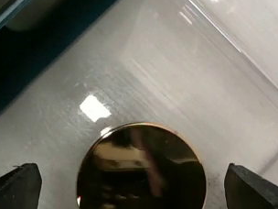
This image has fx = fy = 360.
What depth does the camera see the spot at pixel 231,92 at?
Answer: 8.2in.
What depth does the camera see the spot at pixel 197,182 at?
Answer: 6.7in.
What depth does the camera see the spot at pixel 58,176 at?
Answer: 7.8in.
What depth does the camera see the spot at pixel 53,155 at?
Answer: 7.8in.
